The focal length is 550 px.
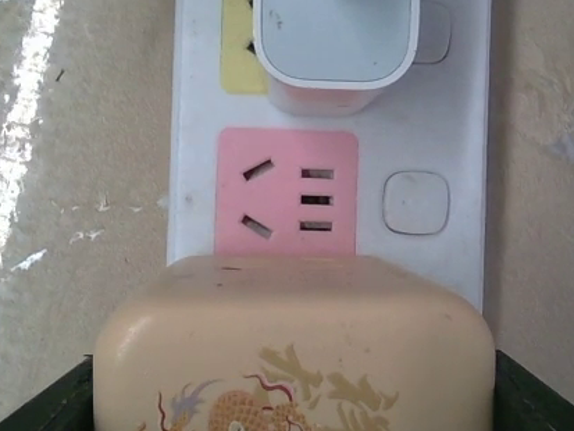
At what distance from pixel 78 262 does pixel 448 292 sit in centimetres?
11.8

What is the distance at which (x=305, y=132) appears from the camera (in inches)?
5.94

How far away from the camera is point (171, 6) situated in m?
0.17

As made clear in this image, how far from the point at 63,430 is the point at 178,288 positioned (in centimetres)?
2.6

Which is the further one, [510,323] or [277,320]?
[510,323]

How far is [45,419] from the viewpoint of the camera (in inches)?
2.83

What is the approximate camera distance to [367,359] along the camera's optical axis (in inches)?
3.04

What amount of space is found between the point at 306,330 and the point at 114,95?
0.12 m

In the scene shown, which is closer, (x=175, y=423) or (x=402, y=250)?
(x=175, y=423)

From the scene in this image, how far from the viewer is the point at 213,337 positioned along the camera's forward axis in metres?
0.08

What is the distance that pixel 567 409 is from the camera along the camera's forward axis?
0.07m

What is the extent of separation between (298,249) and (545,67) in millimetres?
102

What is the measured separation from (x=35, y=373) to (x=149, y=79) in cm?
9.4

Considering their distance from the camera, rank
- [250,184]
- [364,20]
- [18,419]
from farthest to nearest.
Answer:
[250,184]
[364,20]
[18,419]

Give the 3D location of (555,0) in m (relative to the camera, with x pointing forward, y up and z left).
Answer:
(0.174, 0.071, -0.088)

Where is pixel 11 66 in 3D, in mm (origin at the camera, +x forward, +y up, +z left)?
(165, 46, 84)

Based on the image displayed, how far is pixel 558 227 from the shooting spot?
172 millimetres

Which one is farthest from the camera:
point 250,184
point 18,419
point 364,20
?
point 250,184

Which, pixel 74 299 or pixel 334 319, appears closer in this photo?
pixel 334 319

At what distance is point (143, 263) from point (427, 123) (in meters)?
0.09

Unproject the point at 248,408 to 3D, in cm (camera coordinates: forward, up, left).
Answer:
(7.5, -2.6, 0.5)

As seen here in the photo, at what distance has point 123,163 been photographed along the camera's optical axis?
16.6 centimetres

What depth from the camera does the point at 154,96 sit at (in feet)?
0.55
